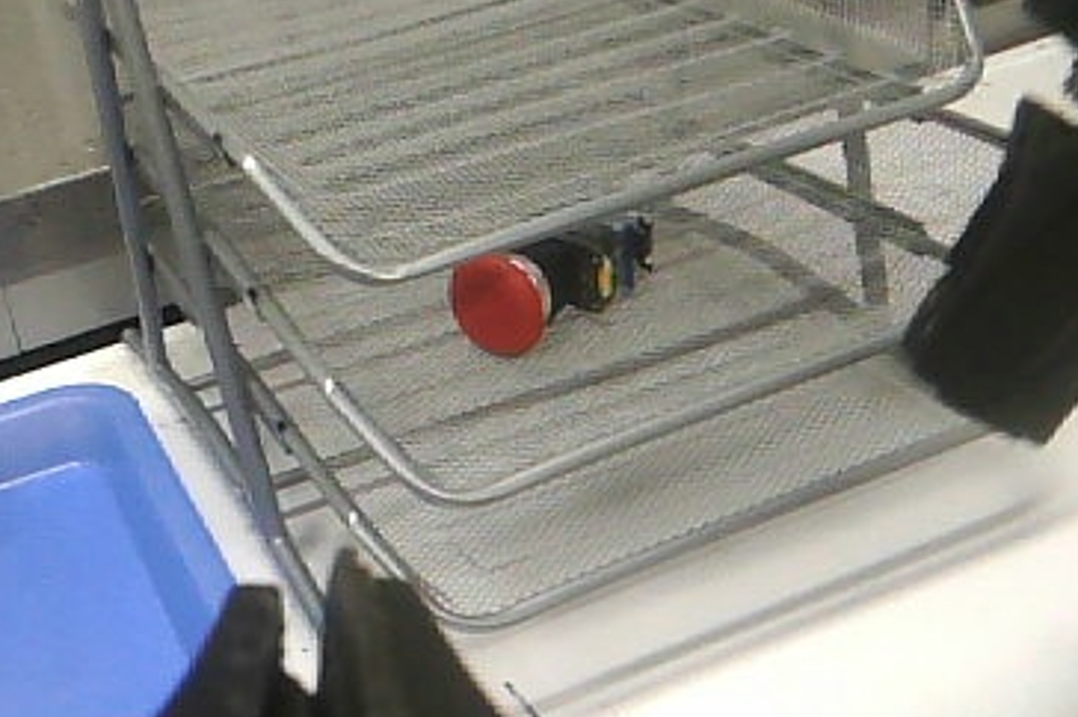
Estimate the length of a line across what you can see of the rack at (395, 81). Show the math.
Actual span ~ 35.4 cm
Edges: (133, 272), (966, 87)
Span in pixels = sqrt((966 - 133)**2 + (272 - 87)**2) = 853 px
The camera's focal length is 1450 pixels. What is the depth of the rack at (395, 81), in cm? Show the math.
Distance = focal length * actual span / span in pixels = 1450 * 35.4 / 853 = 60.2 cm
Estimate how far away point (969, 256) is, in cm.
35.0
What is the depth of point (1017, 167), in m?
0.338
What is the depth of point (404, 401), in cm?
63.8
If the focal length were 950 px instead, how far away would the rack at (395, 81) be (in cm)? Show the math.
Distance = focal length * actual span / span in pixels = 950 * 35.4 / 853 = 39.4 cm
